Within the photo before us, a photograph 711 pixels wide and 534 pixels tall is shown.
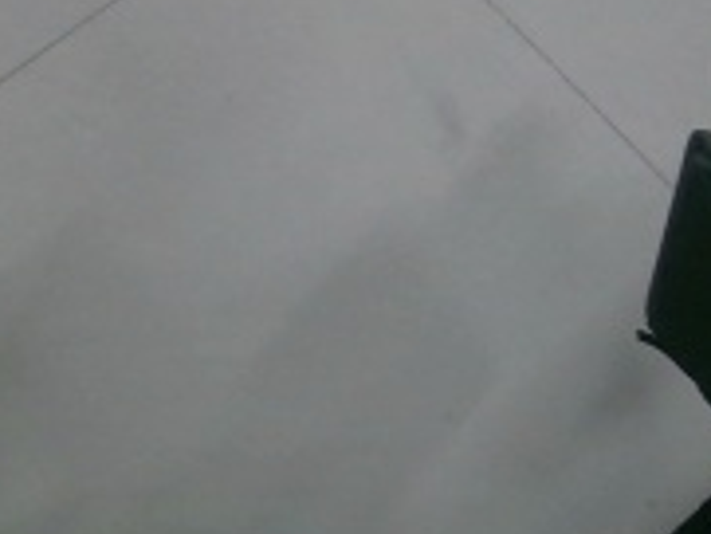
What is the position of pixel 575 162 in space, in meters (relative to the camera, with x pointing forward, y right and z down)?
(0.132, 0.032, -0.015)

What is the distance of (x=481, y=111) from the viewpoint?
0.13 meters

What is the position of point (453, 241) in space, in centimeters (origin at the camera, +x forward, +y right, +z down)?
(12.6, 1.3, -0.4)

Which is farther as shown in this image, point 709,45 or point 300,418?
point 709,45

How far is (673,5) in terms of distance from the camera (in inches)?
5.54

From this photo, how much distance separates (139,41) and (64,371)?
5.1cm

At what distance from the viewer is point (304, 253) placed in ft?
0.40

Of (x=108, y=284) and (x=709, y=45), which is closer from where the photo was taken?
(x=108, y=284)

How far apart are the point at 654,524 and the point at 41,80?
0.347 feet

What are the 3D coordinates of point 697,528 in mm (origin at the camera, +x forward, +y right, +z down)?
(122, 44, 34)

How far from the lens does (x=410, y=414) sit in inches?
4.69

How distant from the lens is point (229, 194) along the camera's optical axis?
0.12 metres

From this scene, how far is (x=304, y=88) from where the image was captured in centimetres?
12.8

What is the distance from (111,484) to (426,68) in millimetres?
76

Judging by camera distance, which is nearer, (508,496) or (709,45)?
(508,496)

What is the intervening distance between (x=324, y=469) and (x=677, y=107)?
0.248 feet

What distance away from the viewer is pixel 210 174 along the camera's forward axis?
4.82 inches

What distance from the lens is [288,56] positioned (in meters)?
0.13

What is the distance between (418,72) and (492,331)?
0.132ft

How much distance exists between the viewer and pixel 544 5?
13.7cm

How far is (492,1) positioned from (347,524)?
8.1 cm
